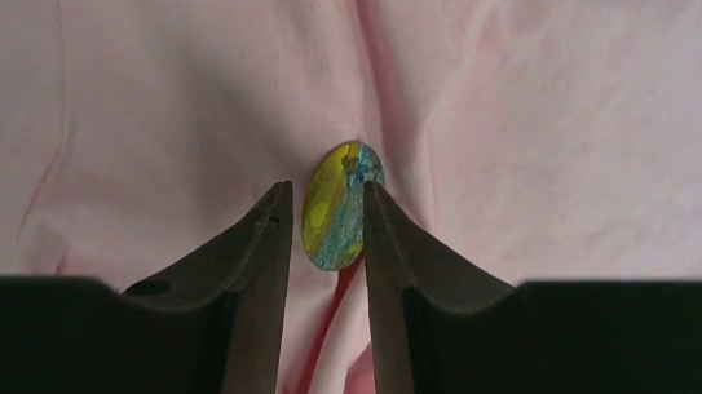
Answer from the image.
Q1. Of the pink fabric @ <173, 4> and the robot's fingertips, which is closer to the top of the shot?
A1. the pink fabric @ <173, 4>

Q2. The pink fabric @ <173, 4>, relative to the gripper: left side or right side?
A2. left

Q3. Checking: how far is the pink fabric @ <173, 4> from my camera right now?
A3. about 0.144 metres

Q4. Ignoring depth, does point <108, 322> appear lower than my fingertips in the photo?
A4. yes

